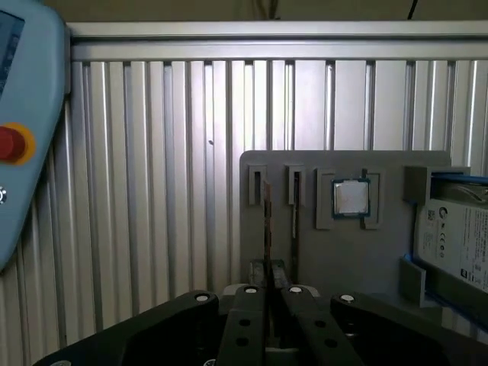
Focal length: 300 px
- Jaw opening for the square silver processor chip at (x=351, y=192)?
- approx. 3.3 cm
